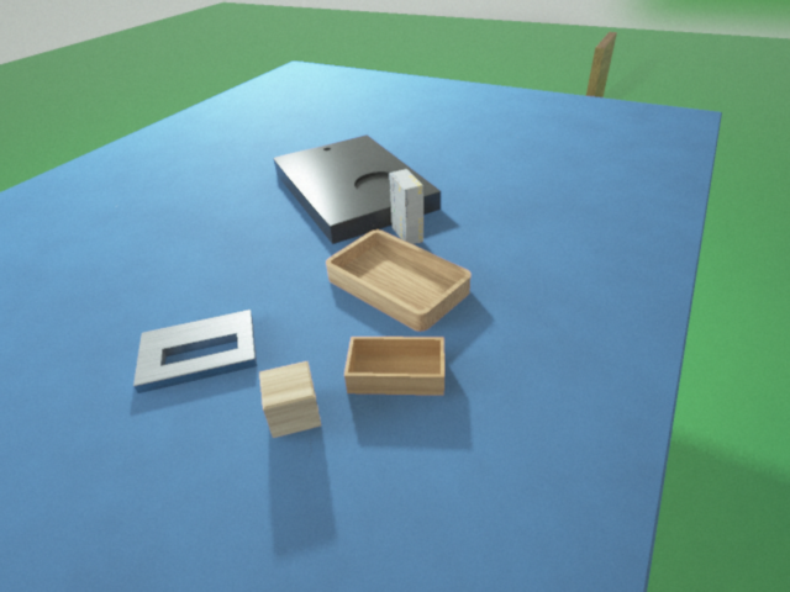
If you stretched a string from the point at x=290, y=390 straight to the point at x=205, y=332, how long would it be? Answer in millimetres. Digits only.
122
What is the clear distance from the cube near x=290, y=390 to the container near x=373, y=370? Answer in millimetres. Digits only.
22
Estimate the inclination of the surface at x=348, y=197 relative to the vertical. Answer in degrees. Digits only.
90
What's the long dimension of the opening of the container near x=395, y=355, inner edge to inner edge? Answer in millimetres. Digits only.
65
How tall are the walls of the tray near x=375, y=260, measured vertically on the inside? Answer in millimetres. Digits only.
15
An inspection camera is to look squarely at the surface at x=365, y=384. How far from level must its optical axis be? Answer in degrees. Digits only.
0
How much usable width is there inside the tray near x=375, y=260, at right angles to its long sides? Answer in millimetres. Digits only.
63
